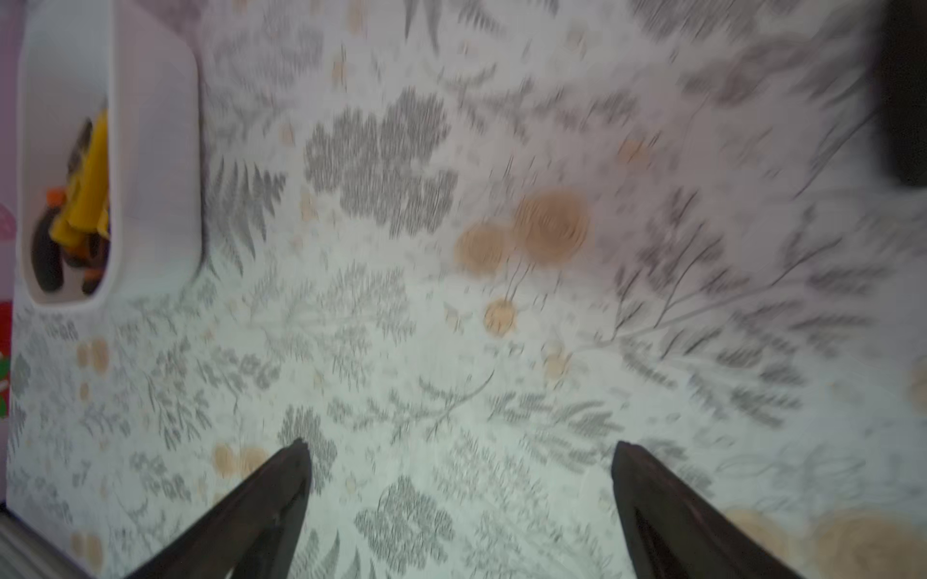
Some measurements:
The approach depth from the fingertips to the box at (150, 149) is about 8 inches.
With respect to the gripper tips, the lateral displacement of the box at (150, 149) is 9 inches left.
